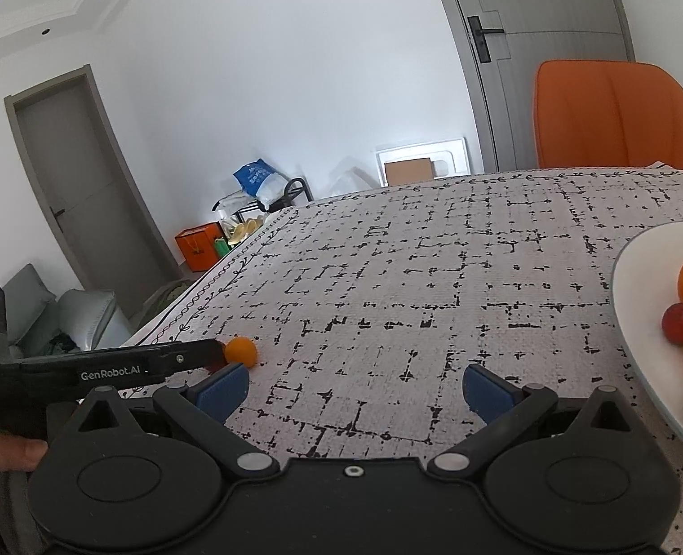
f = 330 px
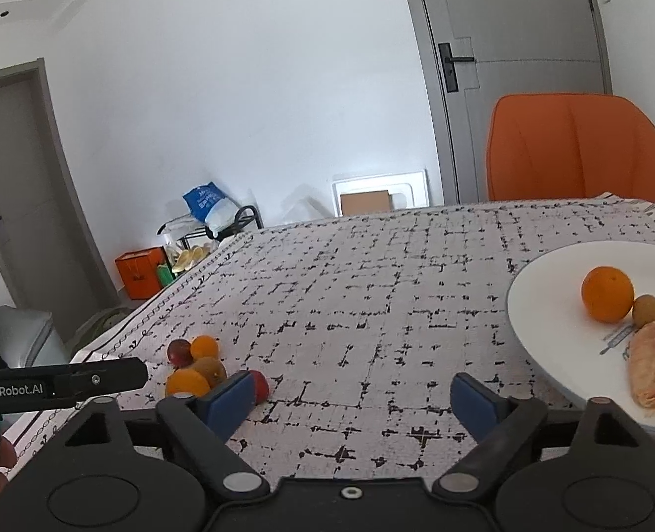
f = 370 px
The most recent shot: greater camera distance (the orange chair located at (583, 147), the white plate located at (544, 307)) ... the orange chair
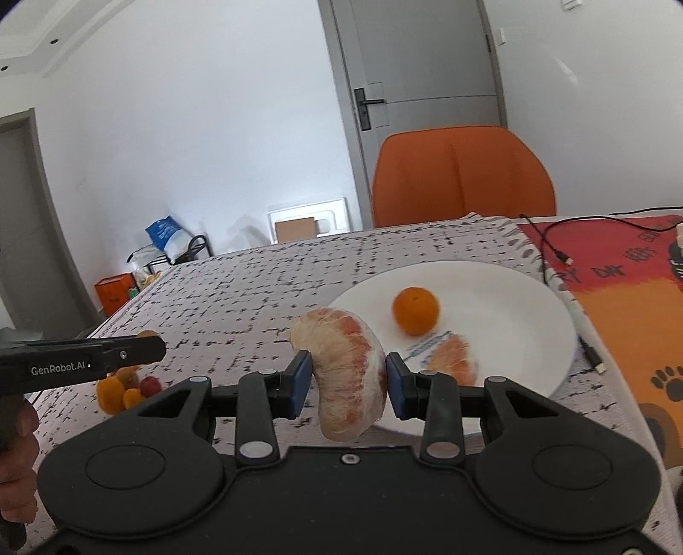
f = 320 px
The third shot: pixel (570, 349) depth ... 17.4 centimetres
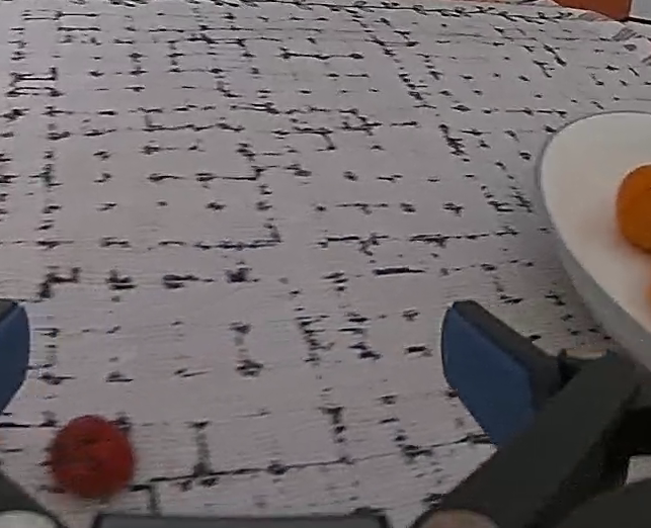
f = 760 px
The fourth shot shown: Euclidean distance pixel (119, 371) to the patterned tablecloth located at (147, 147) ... 12.8 centimetres
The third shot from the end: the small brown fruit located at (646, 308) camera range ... 18.3 centimetres
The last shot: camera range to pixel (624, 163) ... 35.8 centimetres
